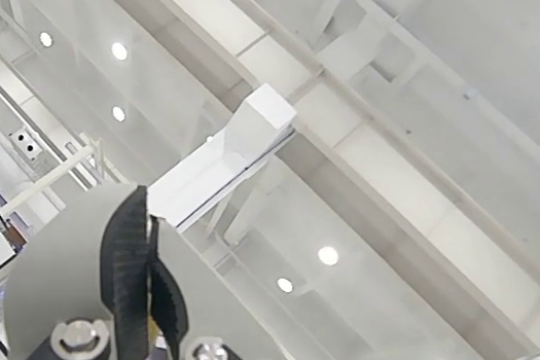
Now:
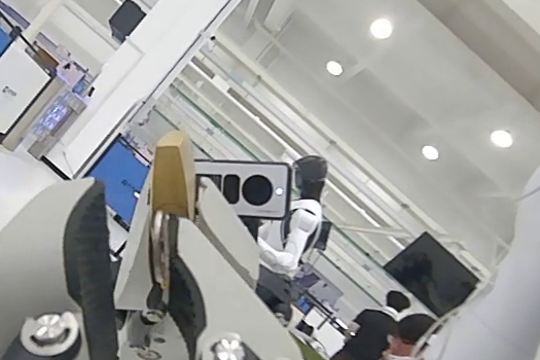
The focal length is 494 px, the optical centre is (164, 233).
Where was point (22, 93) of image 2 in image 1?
out of view
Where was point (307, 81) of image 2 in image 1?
[259, 293]
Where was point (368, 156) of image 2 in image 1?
out of view
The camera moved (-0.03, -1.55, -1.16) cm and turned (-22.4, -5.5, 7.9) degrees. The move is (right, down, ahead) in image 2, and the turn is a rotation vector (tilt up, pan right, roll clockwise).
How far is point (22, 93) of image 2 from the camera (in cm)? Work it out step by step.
In image 1: out of view, so can't triangulate
Depth: about 536.4 cm
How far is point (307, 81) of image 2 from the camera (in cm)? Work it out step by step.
In image 1: (259, 293)
Lens distortion: small
Corrected for the turn = (259, 293) rotated by (22.4, 5.5, -7.9) degrees = (308, 77)
Disparity in y = 77 - 81 = -4 px, too small to triangulate
Depth: about 657.6 cm
